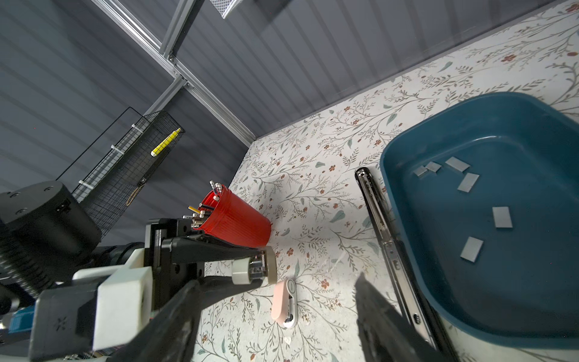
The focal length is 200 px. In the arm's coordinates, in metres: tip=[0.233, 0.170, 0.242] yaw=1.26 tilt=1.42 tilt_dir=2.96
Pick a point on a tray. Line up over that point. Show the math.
Tray: at (507, 297)
Spot straight below the gripper: below the image
Error right in the image ≈ 0.099 m
Error up in the image ≈ 0.041 m
Image right, in the arm's axes = (cos(yaw), sin(yaw)) = (cos(1.26), sin(1.26)) = (0.306, 0.952)
Image up, in the arm's axes = (-sin(yaw), cos(yaw)) = (-0.952, 0.306)
Move = error right × image right + error up × image up = 0.099 × (0.306, 0.952) + 0.041 × (-0.952, 0.306) = (-0.009, 0.107) m
New position = tip + move = (0.233, 0.170) + (-0.009, 0.107) = (0.224, 0.277) m
Distance to move = √((-0.009)² + 0.107²) = 0.107 m
Lined up before the move (within 0.02 m)? 0.107 ≥ 0.02, so no
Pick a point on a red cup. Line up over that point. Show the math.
Red cup: at (236, 223)
Spot straight below the gripper: below the image
Error right in the image ≈ -0.229 m
Error up in the image ≈ 0.247 m
Image right, in the arm's axes = (cos(yaw), sin(yaw)) = (cos(1.26), sin(1.26)) = (0.306, 0.952)
Image up, in the arm's axes = (-sin(yaw), cos(yaw)) = (-0.952, 0.306)
Move = error right × image right + error up × image up = -0.229 × (0.306, 0.952) + 0.247 × (-0.952, 0.306) = (-0.305, -0.142) m
New position = tip + move = (0.233, 0.170) + (-0.305, -0.142) = (-0.072, 0.028) m
Distance to move = √((-0.305)² + (-0.142)²) = 0.336 m
Lined up before the move (within 0.02 m)? 0.336 ≥ 0.02, so no
